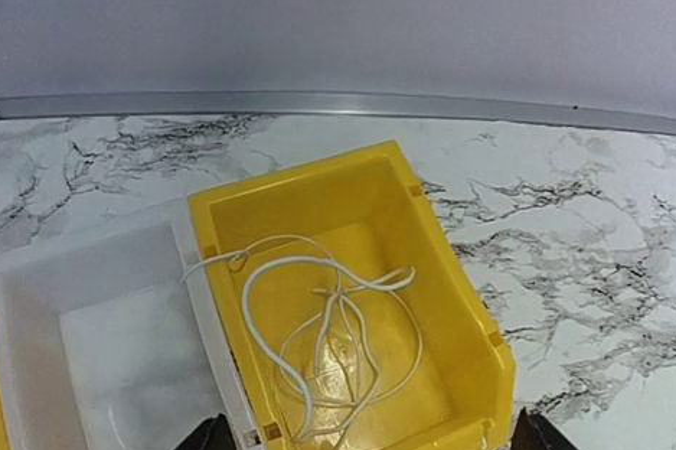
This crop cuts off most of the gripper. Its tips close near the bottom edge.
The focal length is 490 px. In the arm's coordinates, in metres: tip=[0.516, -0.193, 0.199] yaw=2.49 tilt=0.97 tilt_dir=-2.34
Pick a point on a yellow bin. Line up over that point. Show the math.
Yellow bin: at (358, 202)
Where the gripper would land: (323, 448)
Error right in the image ≈ 0.017 m
Error up in the image ≈ 0.145 m
Image right, in the arm's axes = (cos(yaw), sin(yaw)) = (cos(2.49), sin(2.49)) = (-0.795, 0.606)
Image up, in the arm's axes = (-sin(yaw), cos(yaw)) = (-0.606, -0.795)
Move = error right × image right + error up × image up = 0.017 × (-0.795, 0.606) + 0.145 × (-0.606, -0.795) = (-0.101, -0.105) m
Goal = tip + move = (0.516, -0.193) + (-0.101, -0.105) = (0.415, -0.298) m
Distance to move = √((-0.101)² + (-0.105)²) = 0.146 m
Lined up already (within 0.02 m)? 0.146 ≥ 0.02, so no
